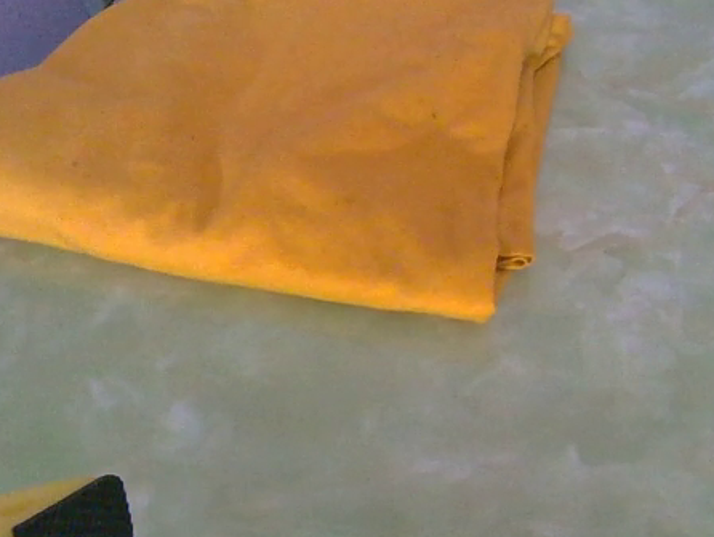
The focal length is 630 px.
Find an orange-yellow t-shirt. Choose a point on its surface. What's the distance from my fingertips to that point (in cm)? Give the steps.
Where the fingertips would meet: at (428, 472), depth ~ 9.5 cm
Orange-yellow t-shirt: at (277, 132), depth ~ 24.1 cm
Ahead = object depth - fingertip depth = 24.1 - 9.5 = 14.6 cm
Right of the fingertips ~ -5.6 cm
Down from the fingertips ~ -8.5 cm
Straight-line distance = sqrt(ahead**2 + right**2 + down**2) = sqrt(14.6**2 + (-5.6)**2 + (-8.5)**2) = 17.8 cm
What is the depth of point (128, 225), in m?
0.213
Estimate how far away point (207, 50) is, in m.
0.286
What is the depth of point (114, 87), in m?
0.256
